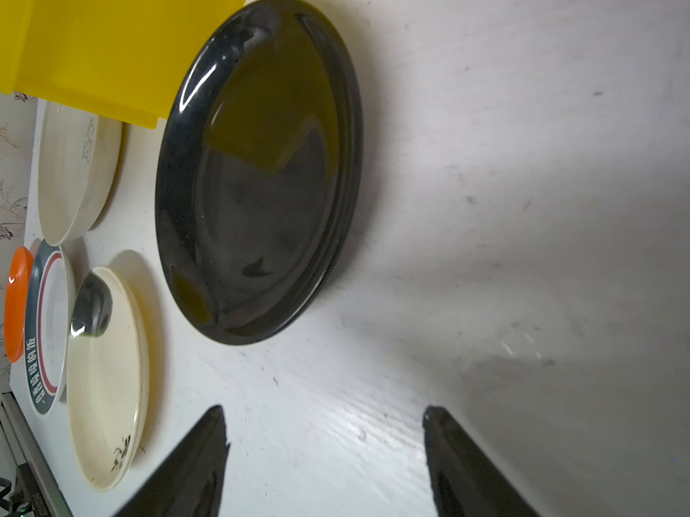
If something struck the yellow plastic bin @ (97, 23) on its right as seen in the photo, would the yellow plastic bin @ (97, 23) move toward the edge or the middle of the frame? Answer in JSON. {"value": "the edge"}
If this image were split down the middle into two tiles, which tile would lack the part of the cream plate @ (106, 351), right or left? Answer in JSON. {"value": "right"}
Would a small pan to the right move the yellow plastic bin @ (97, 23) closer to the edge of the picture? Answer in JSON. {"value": "yes"}
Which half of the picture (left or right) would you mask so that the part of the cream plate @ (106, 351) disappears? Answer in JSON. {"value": "left"}
